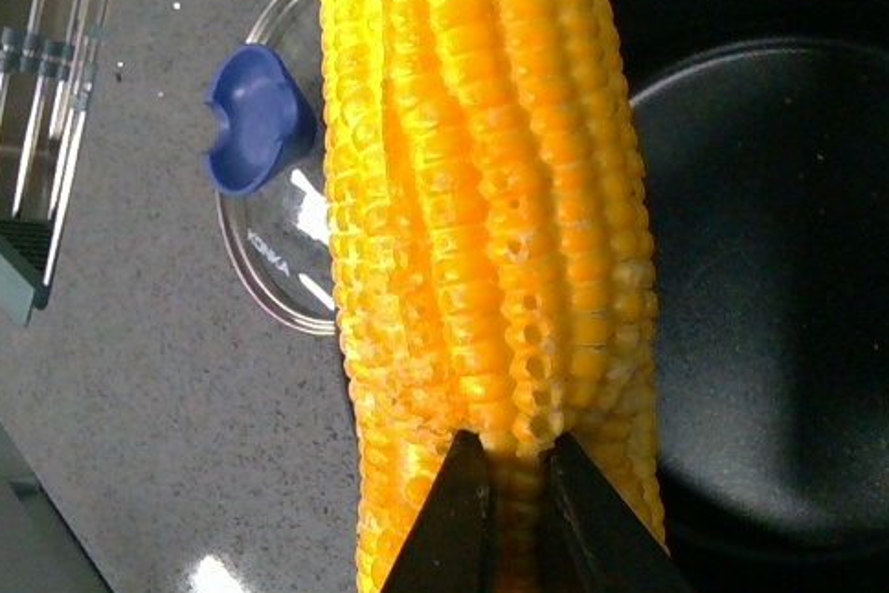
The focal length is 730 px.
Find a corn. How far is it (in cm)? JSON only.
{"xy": [493, 246], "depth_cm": 9.2}
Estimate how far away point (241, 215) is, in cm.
36.5
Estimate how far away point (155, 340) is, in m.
0.427
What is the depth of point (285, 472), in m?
0.343
